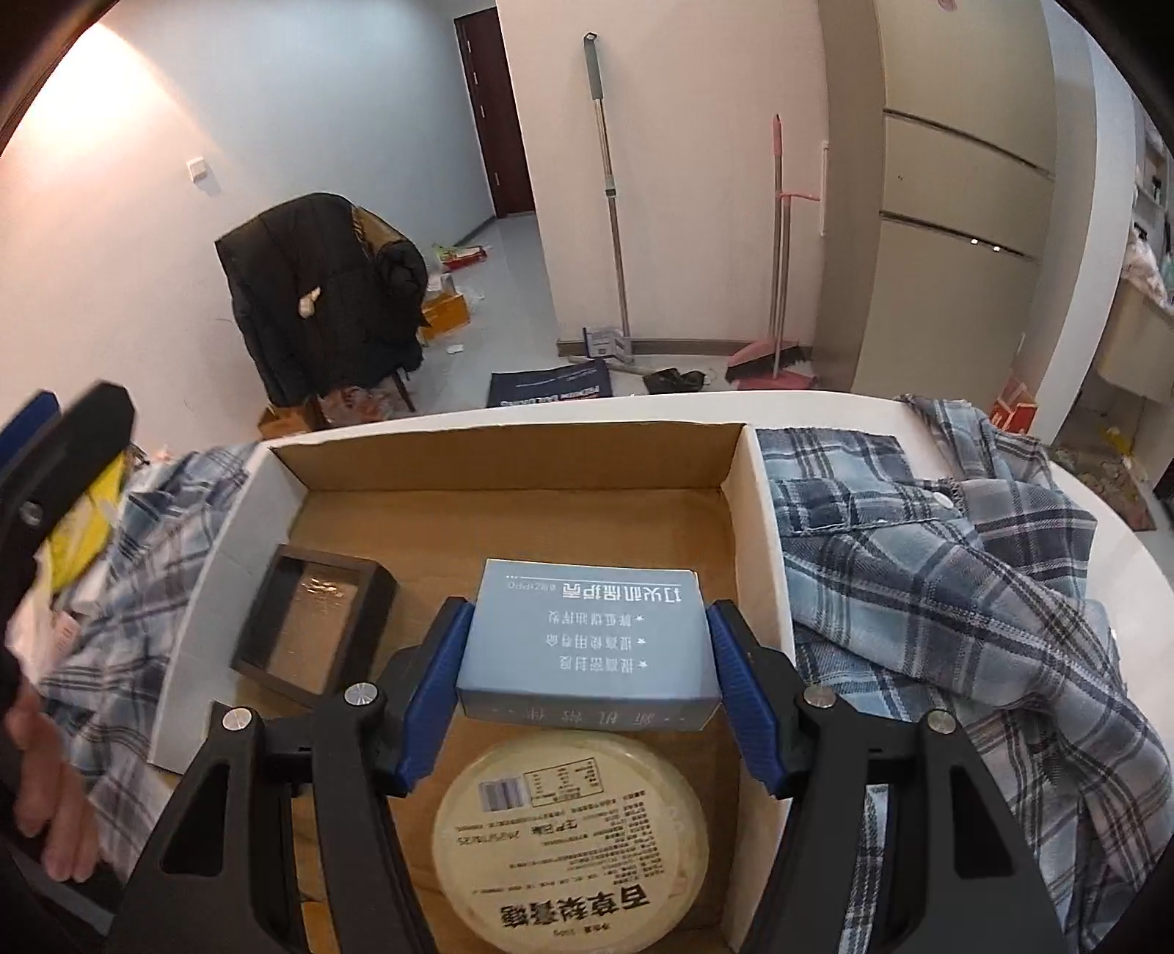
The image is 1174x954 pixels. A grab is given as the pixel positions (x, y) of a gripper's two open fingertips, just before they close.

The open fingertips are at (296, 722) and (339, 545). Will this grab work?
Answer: Yes

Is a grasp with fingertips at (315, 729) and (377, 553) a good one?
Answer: Yes

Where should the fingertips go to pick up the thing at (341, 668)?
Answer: [[277, 714], [353, 547]]

